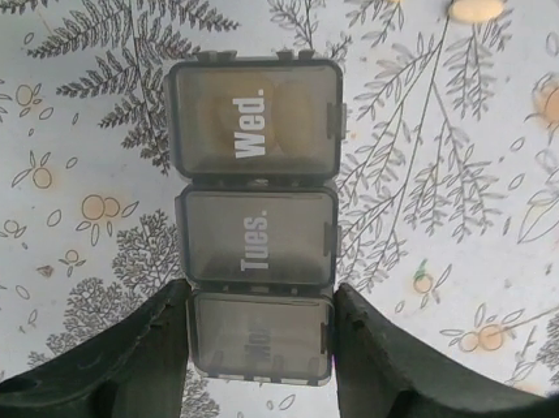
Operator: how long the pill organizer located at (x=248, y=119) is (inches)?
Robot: 1.5
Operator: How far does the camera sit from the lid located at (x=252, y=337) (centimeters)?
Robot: 13.5
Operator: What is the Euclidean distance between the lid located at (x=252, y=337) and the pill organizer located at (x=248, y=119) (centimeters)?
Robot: 5.8
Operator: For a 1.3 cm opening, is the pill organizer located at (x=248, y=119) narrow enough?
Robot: no
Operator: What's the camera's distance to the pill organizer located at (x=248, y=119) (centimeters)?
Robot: 11.2
